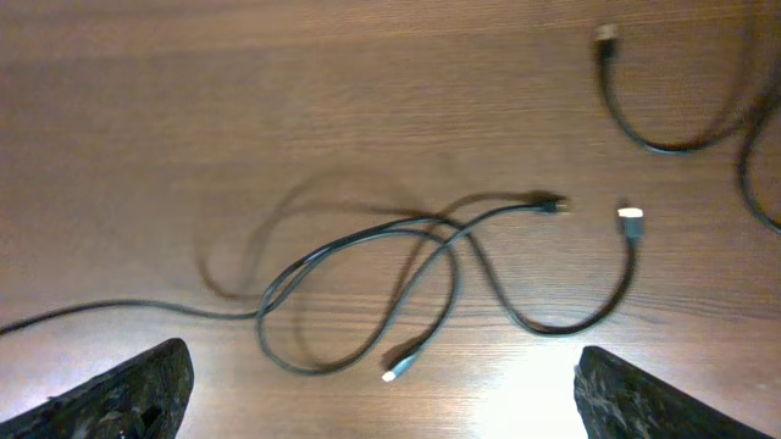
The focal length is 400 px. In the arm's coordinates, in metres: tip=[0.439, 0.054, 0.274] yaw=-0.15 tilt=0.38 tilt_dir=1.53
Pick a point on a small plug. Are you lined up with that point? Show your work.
Small plug: at (630, 214)
Spot straight below the gripper: (401, 241)
Offset right in the picture ≈ 0.212 m
Offset up in the picture ≈ 0.028 m
Picture right, in the arm's axes = (cos(yaw), sin(yaw)) = (cos(-0.15), sin(-0.15)) = (0.989, -0.149)
Picture up, in the arm's axes = (-sin(yaw), cos(yaw)) = (0.149, 0.989)
Move = offset right × picture right + offset up × picture up = 0.212 × (0.989, -0.149) + 0.028 × (0.149, 0.989) = (0.214, -0.004) m
New position = tip + move = (0.439, 0.054) + (0.214, -0.004) = (0.653, 0.050) m
Length of the move = √(0.214² + (-0.004)²) = 0.214 m
Lined up (within 0.02 m)? 0.214 ≥ 0.02, so no
